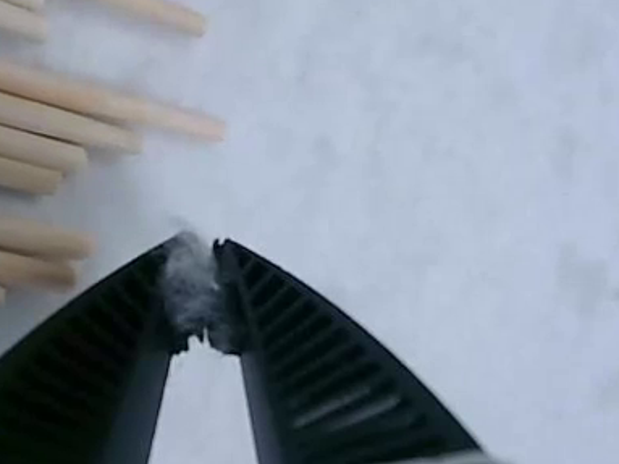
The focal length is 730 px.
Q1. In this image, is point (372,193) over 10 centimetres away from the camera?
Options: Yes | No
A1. Yes

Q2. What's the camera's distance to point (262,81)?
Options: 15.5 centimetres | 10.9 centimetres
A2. 15.5 centimetres

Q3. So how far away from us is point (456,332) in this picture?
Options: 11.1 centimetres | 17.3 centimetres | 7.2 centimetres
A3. 17.3 centimetres

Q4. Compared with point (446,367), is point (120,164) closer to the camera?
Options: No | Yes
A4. Yes

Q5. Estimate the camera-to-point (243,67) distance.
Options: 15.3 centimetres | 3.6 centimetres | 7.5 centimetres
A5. 15.3 centimetres

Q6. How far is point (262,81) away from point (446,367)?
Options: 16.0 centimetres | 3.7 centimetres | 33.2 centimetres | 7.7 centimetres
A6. 7.7 centimetres

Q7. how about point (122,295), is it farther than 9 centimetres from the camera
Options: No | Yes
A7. Yes

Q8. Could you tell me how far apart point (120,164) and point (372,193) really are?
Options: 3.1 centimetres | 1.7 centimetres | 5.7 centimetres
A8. 5.7 centimetres

